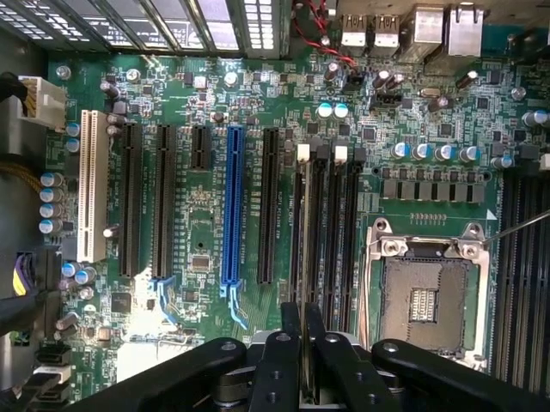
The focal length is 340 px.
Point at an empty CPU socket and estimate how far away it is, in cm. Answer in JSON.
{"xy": [424, 300], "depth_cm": 20.1}
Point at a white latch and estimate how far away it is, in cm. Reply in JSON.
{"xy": [302, 153], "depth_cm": 18.3}
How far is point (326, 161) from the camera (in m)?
0.19
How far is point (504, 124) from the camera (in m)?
0.20
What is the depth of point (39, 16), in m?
0.16
